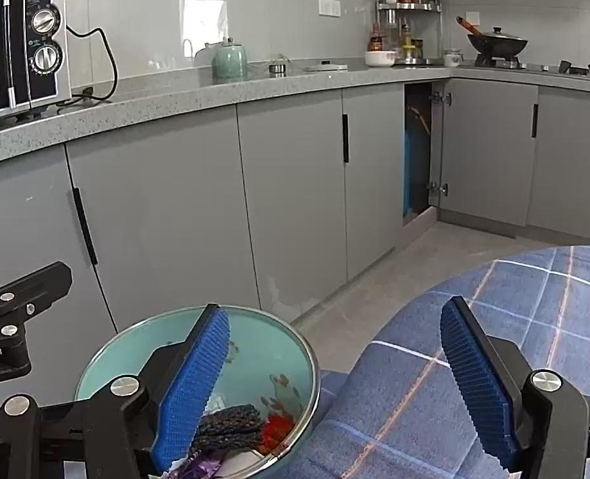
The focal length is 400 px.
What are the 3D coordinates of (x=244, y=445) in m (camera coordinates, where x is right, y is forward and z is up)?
(-0.051, 0.339, -0.196)

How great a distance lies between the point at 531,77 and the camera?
1.340 m

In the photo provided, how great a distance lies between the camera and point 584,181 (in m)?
1.345

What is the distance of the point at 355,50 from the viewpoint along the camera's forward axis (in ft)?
6.356

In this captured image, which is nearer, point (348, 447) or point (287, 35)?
point (348, 447)

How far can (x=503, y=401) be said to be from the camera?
0.070 meters

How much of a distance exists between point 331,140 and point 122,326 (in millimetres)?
741

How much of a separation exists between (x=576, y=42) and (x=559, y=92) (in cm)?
61.5

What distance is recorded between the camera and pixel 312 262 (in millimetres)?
1192

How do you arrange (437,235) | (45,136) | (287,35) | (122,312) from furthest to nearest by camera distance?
(437,235), (287,35), (122,312), (45,136)

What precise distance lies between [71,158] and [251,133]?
0.419 meters

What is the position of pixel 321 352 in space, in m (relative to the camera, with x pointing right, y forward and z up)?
(0.075, 1.165, -0.344)

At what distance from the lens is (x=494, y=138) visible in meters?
1.566

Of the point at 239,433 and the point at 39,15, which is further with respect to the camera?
the point at 39,15

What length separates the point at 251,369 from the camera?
0.418 meters

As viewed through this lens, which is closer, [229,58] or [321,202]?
[321,202]

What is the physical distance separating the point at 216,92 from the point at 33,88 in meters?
0.376

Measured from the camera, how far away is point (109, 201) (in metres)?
0.669

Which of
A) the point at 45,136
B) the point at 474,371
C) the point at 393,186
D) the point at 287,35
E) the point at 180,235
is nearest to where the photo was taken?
the point at 474,371

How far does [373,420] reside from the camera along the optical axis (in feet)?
0.773

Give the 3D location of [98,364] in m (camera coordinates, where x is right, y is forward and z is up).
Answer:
(-0.187, 0.330, -0.121)

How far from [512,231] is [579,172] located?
1.440 ft

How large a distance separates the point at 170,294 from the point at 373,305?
767 mm
